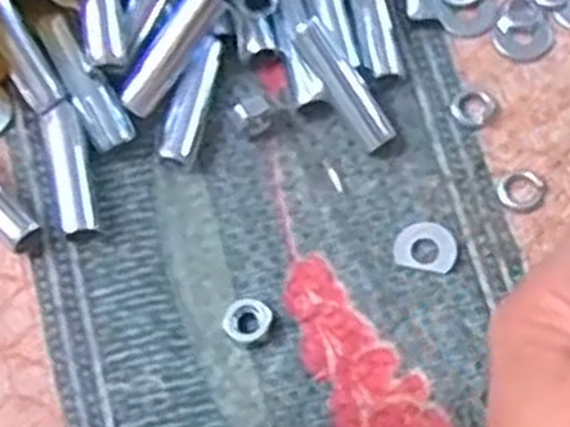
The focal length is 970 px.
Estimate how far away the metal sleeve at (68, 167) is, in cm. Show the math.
Edges: (58, 103), (84, 233)
Physical span ≈ 3.9 cm
Span in the image = √((84 - 58)² + (233 - 103)²) = 133 px
Distance from the camera = focal length × physical span / span in the image = 970 × 3.9 / 133 = 28.4 cm
